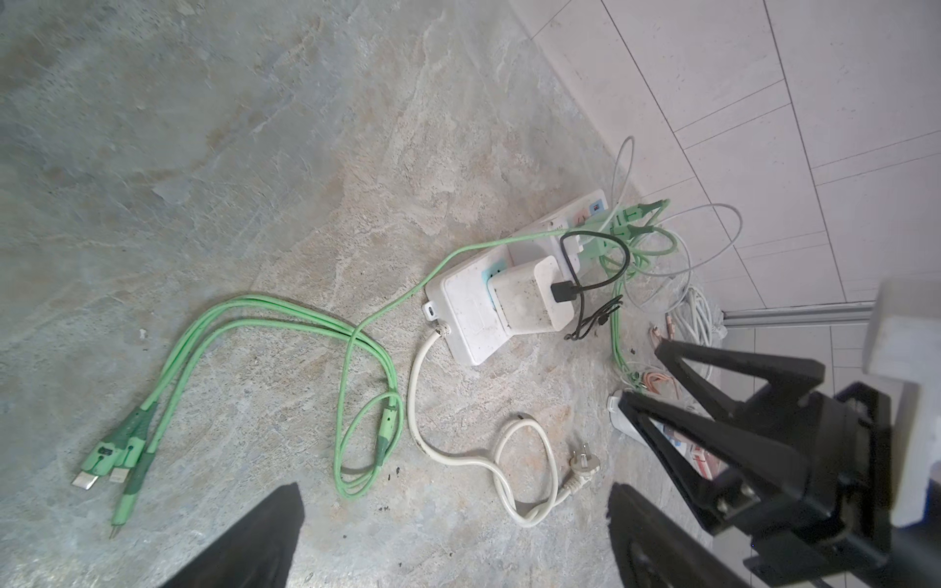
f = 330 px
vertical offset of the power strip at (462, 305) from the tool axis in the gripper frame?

down: 3.3cm

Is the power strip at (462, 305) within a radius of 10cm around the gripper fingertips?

no

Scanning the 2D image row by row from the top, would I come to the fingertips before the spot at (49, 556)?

yes

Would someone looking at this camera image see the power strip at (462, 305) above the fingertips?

yes

